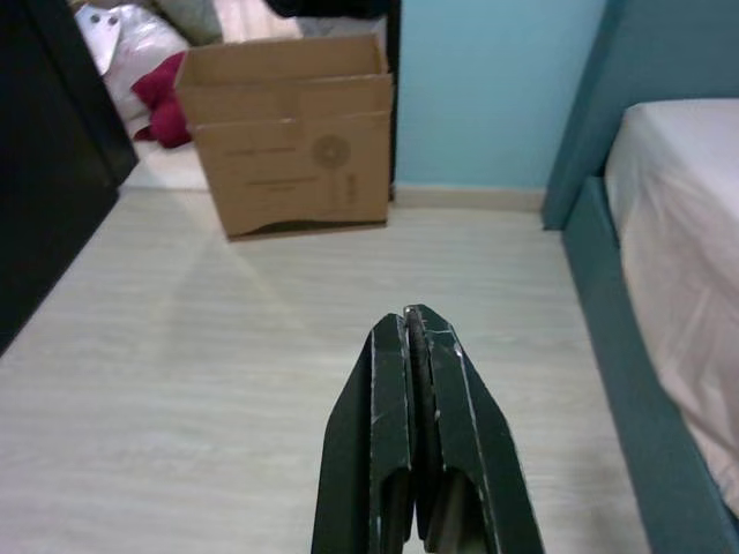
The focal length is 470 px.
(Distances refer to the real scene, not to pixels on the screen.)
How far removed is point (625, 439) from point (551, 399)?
0.452 ft

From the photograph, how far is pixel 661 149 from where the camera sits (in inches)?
32.69

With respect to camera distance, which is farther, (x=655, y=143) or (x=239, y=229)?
(x=239, y=229)

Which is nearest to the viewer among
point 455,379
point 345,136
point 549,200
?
point 455,379

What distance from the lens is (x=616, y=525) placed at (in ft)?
2.548

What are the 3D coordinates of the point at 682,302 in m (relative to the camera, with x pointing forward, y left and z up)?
(0.724, -0.473, -0.042)

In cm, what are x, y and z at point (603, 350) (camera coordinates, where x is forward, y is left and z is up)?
(94.5, -45.8, -14.9)

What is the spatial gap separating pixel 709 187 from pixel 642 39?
0.317m

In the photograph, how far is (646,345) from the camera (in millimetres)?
792

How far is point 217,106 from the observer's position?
35.84 inches

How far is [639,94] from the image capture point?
0.892 m

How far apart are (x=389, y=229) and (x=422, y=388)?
1.147 meters

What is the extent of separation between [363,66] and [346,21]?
0.734ft

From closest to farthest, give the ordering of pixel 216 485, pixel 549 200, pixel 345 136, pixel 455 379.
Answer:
pixel 455 379 < pixel 216 485 < pixel 345 136 < pixel 549 200

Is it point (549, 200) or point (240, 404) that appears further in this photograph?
point (549, 200)

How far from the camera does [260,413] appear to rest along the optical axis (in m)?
0.898

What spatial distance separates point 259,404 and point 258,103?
22.84 inches

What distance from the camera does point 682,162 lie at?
0.770 metres

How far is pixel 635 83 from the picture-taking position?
0.878 metres

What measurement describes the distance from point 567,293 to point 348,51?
2.390ft

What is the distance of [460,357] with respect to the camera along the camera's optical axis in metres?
0.083

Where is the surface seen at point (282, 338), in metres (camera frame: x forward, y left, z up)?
(1.003, 0.194, -0.133)
